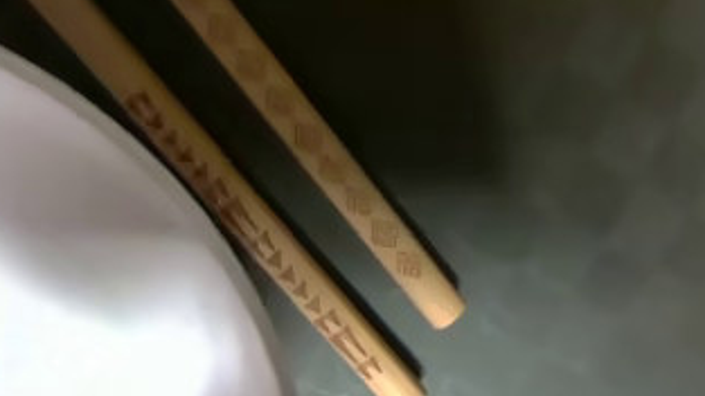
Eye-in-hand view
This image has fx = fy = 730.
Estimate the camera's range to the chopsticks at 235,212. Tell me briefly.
The distance between the lens and the chopsticks at 235,212 is 0.126 metres.
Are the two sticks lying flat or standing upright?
The two sticks are lying flat on the dark surface.
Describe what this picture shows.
Two light brown chopsticks with darker printed patterns lie side by side on a dark surface, next to the curved edge of a shiny white dish.
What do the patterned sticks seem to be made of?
They seem to be made of wood or bamboo.
